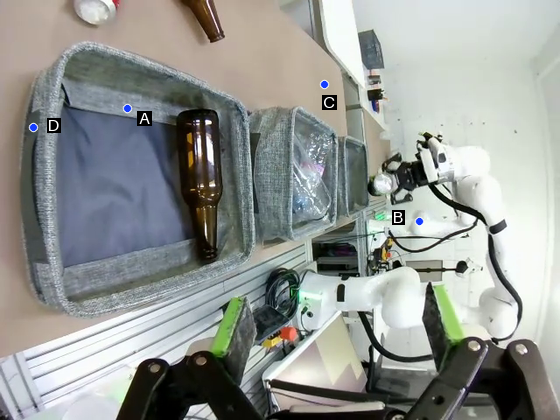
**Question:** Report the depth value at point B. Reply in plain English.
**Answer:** Its depth is about 204 cm.

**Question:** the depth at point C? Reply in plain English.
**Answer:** Looks like 94 cm.

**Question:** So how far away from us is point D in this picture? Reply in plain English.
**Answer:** Approximately 21 cm.

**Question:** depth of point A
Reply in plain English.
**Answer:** Maybe 32 cm.

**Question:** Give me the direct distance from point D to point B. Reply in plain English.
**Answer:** About 218 cm apart.

